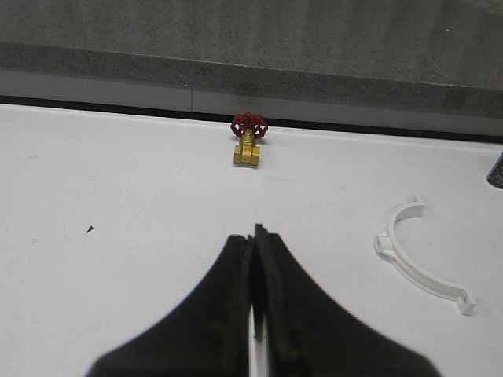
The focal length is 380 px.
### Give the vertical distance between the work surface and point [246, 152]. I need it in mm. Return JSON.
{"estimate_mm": 18}

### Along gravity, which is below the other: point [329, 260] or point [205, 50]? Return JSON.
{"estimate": "point [329, 260]"}

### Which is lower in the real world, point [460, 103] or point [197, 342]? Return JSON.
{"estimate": "point [460, 103]"}

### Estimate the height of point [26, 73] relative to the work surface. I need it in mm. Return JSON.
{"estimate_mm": 52}

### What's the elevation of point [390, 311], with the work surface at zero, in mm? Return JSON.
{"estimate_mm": 0}

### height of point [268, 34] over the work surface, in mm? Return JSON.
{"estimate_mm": 98}

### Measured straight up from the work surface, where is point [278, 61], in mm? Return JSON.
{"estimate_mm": 96}

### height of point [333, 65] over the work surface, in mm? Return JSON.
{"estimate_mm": 96}

